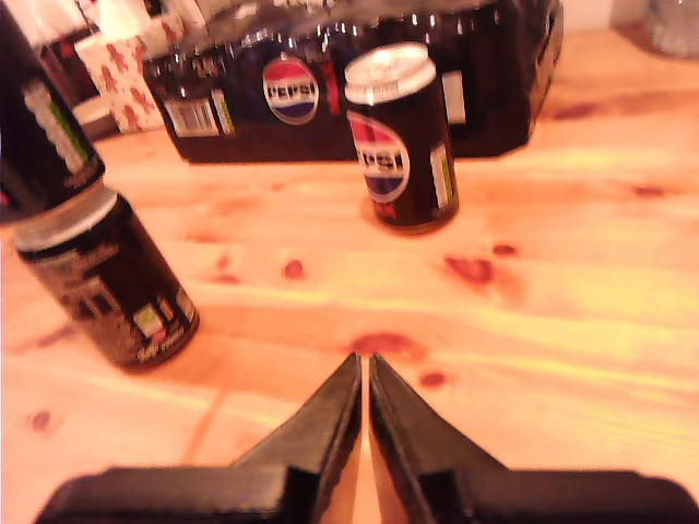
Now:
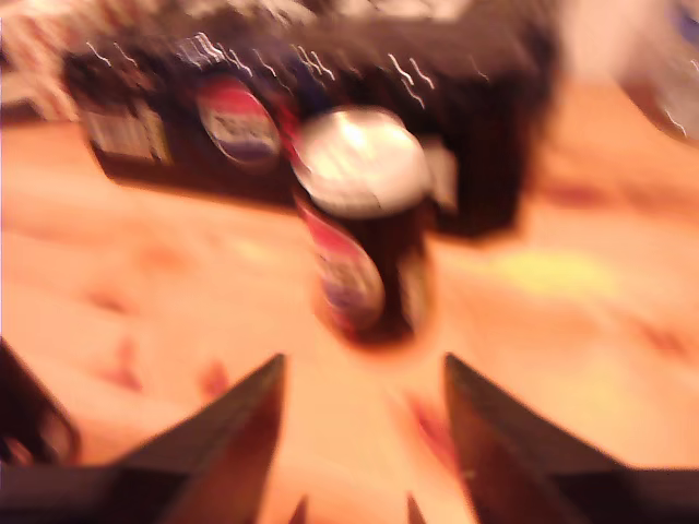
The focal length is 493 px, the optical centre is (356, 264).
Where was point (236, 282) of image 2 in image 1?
[299, 210]
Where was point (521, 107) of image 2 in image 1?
[510, 31]
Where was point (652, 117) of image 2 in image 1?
[638, 44]
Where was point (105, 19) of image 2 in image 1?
[165, 36]
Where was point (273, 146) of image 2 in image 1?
[315, 99]
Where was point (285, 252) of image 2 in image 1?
[335, 186]
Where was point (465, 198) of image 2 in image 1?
[475, 114]
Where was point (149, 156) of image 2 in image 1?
[215, 133]
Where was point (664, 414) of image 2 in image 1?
[646, 236]
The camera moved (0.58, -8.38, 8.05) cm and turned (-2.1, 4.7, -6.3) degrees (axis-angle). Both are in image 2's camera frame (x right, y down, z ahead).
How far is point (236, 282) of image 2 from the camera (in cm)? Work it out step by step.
Same point in image 1: (299, 210)
Lens distortion: small
With the camera's turn undone = (299, 210) rotated by (2.1, -4.7, 6.3) degrees = (265, 183)
Parallax in y = 183 − 282 = -99 px
Pixels from centre = 183 − 264 = -81 px
Depth = (focal length × move down − pixels from centre × move ahead) / parallax = (493 × (-8.38) − (-81) × 8.05) / (-99) = (-4131.34 − (-652.05)) / (-99) = -3479.29 / (-99) = 35.1 cm
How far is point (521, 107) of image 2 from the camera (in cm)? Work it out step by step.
Same point in image 1: (510, 31)
Lens distortion: small
With the camera's turn undone = (510, 31) rotated by (2.1, -4.7, 6.3) degrees = (494, 31)
Parallax in y = 31 − 107 = -76 px
Pixels from centre = 31 − 264 = -233 px
Depth = (focal length × move down − pixels from centre × move ahead) / parallax = (493 × (-8.38) − (-233) × 8.05) / (-76) = (-4131.34 − (-1875.65)) / (-76) = -2255.69 / (-76) = 29.7 cm
